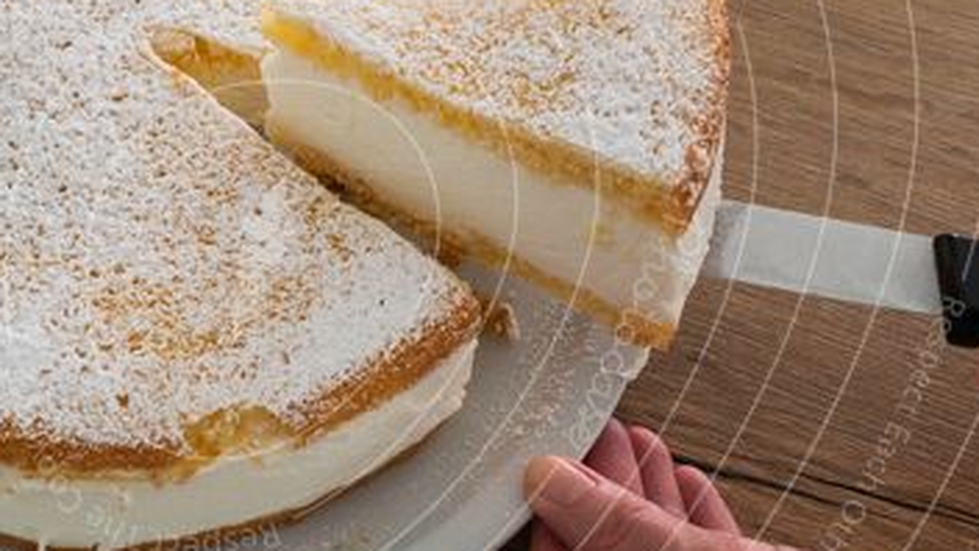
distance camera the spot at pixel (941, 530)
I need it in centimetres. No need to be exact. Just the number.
85

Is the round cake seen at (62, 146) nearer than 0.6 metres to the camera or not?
No

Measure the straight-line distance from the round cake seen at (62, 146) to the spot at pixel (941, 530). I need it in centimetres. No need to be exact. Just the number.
28

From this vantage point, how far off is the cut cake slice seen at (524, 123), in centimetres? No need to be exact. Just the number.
83

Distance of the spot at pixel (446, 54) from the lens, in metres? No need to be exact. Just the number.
0.85

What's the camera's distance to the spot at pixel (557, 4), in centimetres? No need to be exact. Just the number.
85

